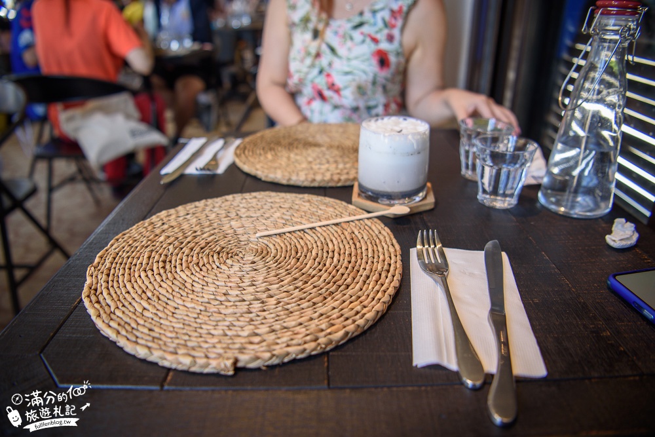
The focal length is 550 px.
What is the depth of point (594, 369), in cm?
45.8
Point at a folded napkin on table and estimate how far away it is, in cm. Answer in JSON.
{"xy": [470, 316], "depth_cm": 51.7}
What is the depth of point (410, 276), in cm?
57.4
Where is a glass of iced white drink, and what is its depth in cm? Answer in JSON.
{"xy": [393, 159], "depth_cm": 67.7}
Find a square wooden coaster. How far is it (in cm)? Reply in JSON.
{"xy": [382, 208], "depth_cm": 70.3}
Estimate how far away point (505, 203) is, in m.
0.726
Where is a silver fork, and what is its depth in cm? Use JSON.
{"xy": [438, 275], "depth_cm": 56.7}
